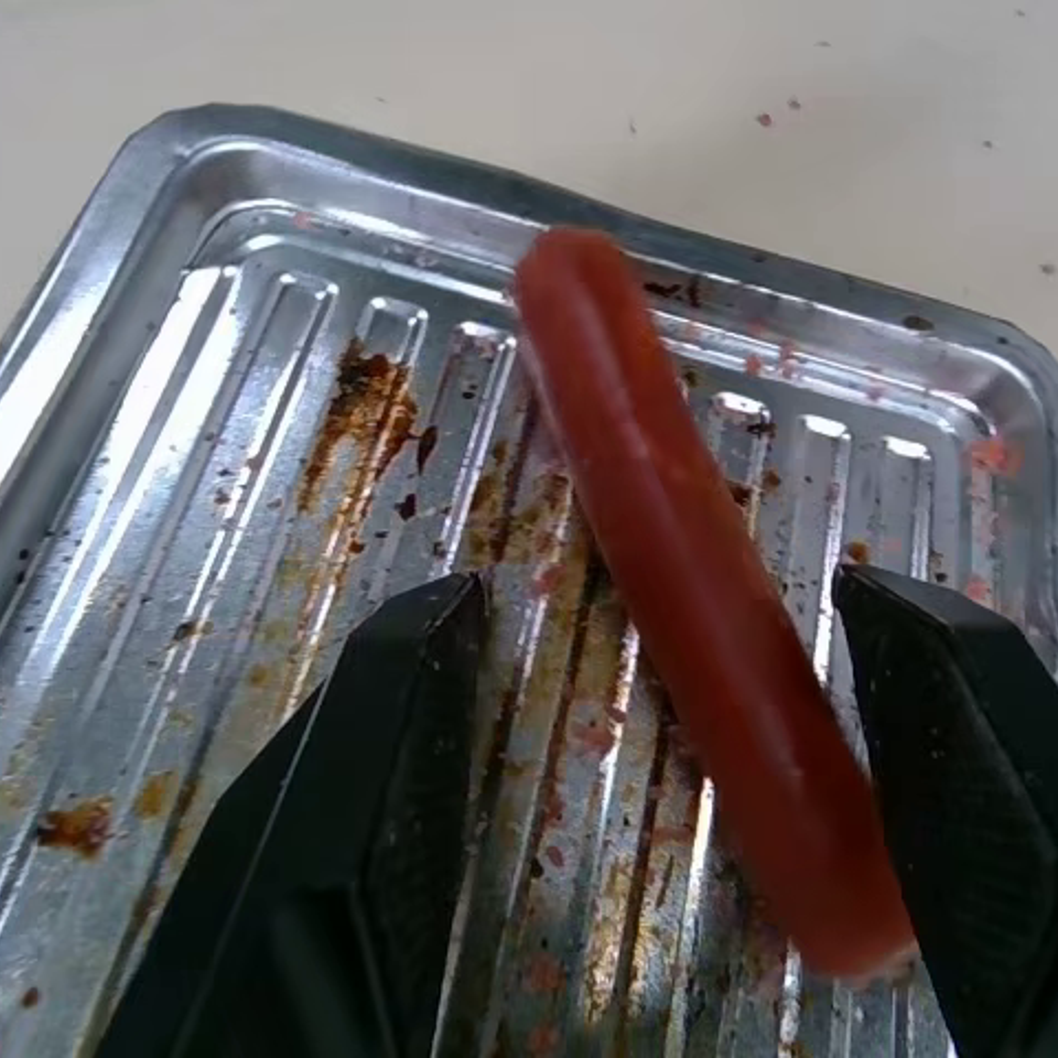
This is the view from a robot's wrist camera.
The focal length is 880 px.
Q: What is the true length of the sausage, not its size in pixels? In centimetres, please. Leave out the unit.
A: 9.3
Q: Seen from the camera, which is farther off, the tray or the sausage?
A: tray
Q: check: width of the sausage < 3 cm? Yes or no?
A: yes
